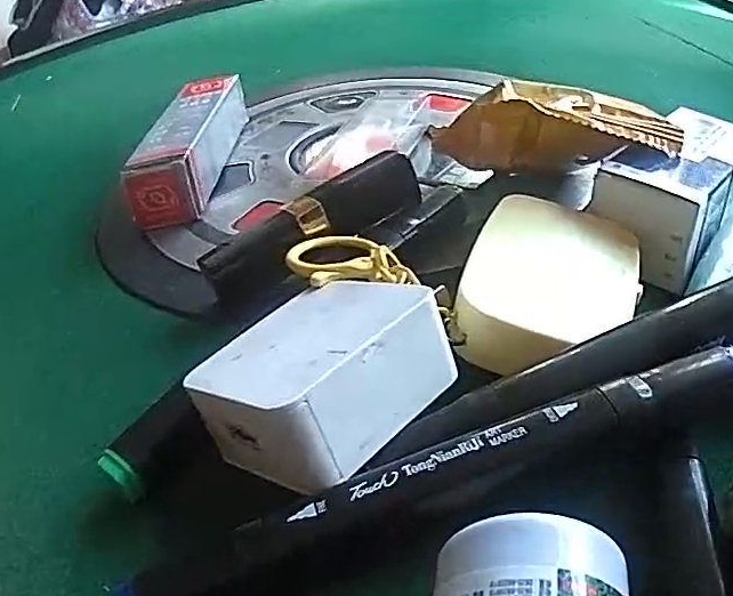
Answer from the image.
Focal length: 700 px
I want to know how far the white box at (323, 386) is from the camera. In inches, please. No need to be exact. 5 in.
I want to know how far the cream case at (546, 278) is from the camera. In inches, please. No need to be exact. 7 in.
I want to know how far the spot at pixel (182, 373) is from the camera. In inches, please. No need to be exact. 8 in.
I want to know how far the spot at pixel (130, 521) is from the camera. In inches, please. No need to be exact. 6 in.
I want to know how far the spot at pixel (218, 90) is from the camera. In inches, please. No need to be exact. 12 in.
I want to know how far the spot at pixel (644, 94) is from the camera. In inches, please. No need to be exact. 14 in.
